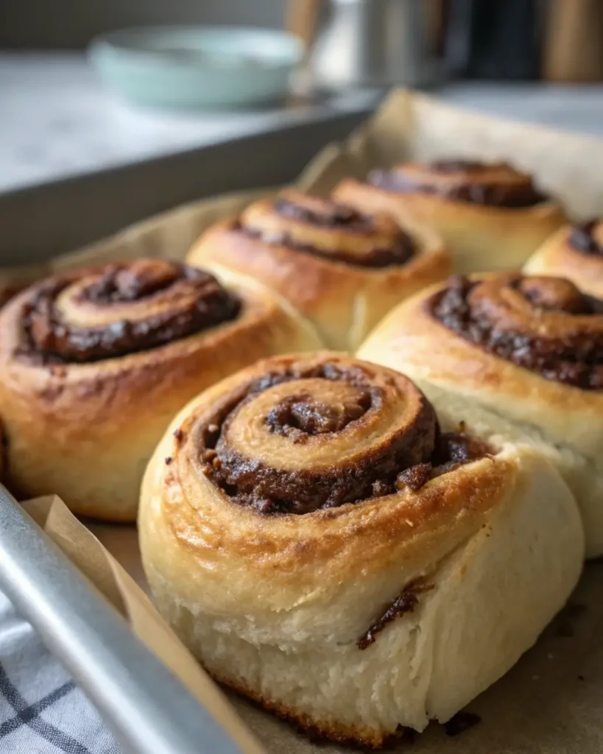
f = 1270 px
In the actual world, the surface at x=412, y=2 is how far from the bowl rim @ x=157, y=30? Use inches.

About 7.0 in.

distance from camera to the pale green bowl @ x=196, y=65? Use inches.

About 29.4 in.

What depth would a depth sensor at the camera report for the bowl rim? Use inches.

About 33.7 in.

Tell me which of the surface at x=406, y=498 and the surface at x=412, y=2 sits nearer to the lens.

The surface at x=406, y=498.

Give me the range from the camera to the surface at x=288, y=633. Use inches.

About 16.5 in.

